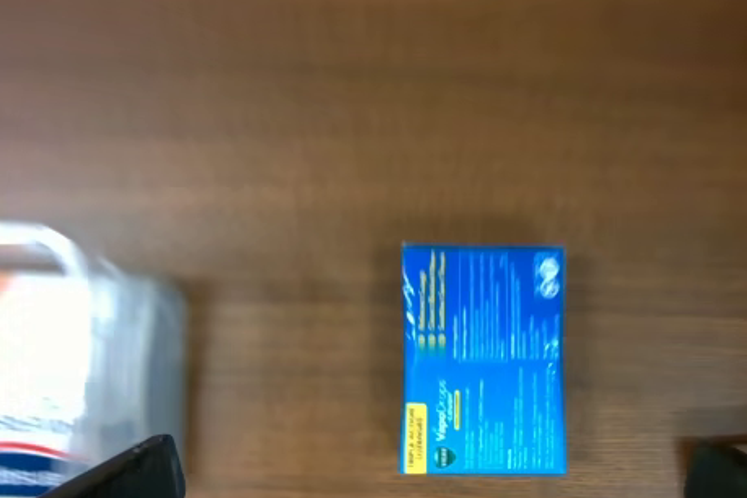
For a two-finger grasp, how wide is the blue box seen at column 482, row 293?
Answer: 7.6cm
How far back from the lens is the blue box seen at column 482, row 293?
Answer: 26.1cm
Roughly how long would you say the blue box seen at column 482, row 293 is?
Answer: 10.9cm
